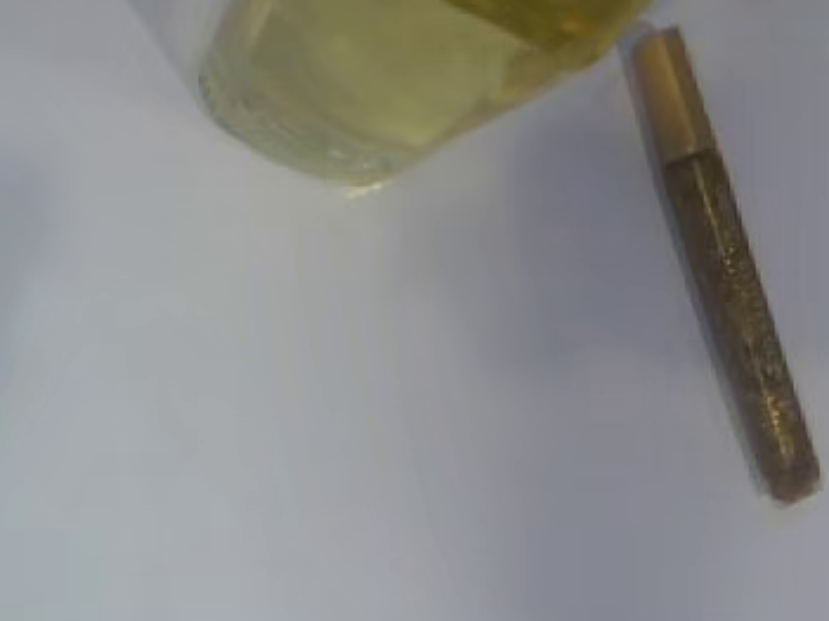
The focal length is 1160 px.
* **the gold glue stick @ column 700, row 190 overall length:** 12.9cm
* **which farther the gold glue stick @ column 700, row 190 vs the bottle @ column 374, row 41:** the gold glue stick
